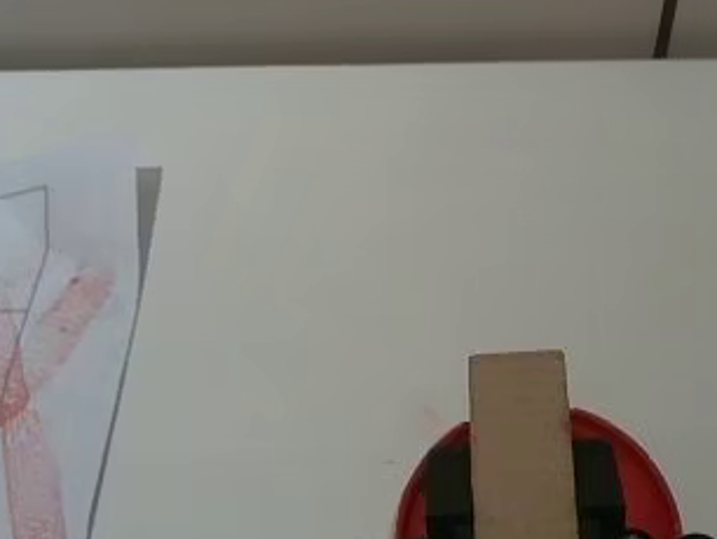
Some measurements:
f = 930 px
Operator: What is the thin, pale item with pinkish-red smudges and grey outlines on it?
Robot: A sheet of paper
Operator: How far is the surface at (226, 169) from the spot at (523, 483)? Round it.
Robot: around 6 inches
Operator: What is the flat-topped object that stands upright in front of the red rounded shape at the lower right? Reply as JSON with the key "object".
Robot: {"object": "tan rectangular strip or block"}
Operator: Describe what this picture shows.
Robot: A white surface holds a sheet of paper with red marks and grey lines on the left, while a red rounded object with black parts and a tan rectangular piece over it sits at the bottom right.
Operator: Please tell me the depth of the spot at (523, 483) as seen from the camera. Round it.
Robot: around 6 inches
